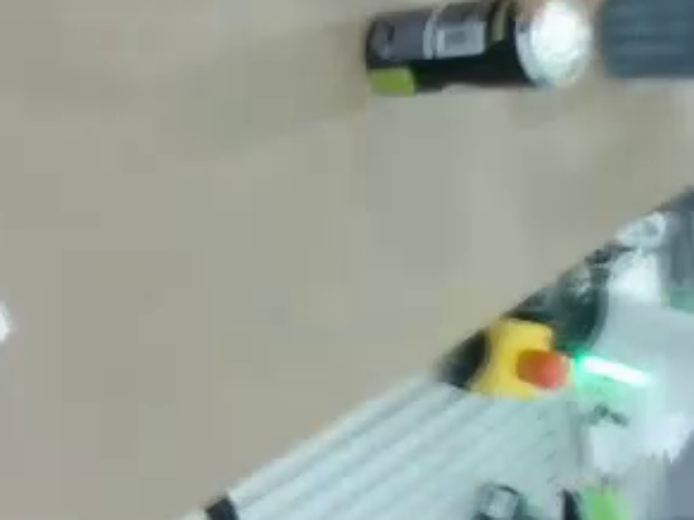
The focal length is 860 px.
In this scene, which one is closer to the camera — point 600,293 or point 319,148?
point 319,148

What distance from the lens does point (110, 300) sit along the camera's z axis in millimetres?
449

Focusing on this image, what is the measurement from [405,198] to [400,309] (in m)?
0.08

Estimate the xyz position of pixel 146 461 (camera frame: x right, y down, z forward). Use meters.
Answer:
(-0.114, 0.115, 0.471)

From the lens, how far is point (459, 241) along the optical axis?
63.1 cm

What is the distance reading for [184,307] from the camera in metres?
0.48

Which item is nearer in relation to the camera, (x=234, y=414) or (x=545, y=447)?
(x=234, y=414)

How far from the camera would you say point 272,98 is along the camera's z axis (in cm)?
50.8

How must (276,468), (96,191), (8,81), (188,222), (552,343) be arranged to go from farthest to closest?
(552,343), (276,468), (188,222), (96,191), (8,81)

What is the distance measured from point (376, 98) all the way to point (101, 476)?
0.30 m

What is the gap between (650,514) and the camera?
1.22 meters

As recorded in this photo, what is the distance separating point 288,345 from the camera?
0.53m

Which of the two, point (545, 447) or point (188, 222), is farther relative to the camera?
point (545, 447)

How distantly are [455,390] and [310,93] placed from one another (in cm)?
42.5

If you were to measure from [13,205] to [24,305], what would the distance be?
51 millimetres

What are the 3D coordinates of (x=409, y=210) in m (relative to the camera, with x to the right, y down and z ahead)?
(0.044, -0.035, 0.593)

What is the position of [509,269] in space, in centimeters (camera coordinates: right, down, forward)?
(13.0, 0.7, 67.4)

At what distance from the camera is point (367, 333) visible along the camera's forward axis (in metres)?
0.58

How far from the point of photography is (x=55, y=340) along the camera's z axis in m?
0.43

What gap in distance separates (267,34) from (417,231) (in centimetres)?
18.0

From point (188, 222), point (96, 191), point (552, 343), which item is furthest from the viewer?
point (552, 343)

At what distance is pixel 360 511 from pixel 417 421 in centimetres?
10.5

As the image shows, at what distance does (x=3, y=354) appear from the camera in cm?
41.1
